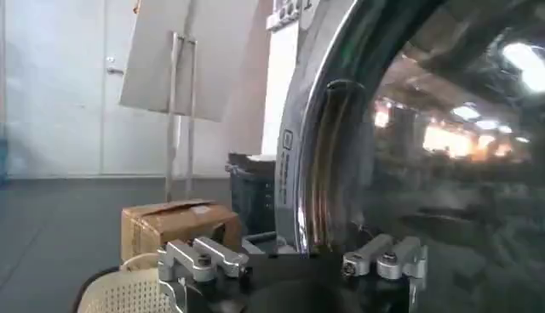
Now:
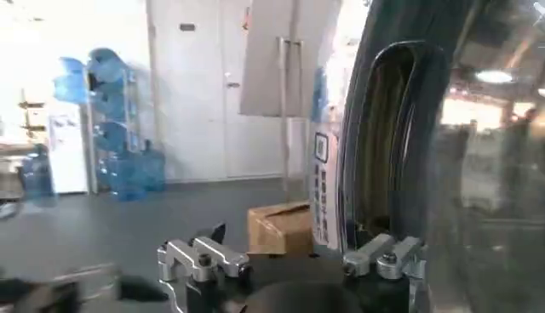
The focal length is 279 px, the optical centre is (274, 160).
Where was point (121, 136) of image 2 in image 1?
out of view
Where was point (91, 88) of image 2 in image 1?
out of view
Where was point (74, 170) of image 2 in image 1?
out of view
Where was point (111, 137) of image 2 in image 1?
out of view
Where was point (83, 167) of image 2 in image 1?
out of view
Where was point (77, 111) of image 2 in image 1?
out of view
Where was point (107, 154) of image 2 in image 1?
out of view
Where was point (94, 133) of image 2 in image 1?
out of view
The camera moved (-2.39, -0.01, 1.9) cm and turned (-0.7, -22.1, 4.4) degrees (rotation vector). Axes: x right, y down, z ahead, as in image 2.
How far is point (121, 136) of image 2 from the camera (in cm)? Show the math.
Match in image 1: out of view, so can't triangulate
Depth ≈ 178.4 cm
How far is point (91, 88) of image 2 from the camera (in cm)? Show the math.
Match in image 1: out of view, so can't triangulate
Depth ≈ 171.2 cm
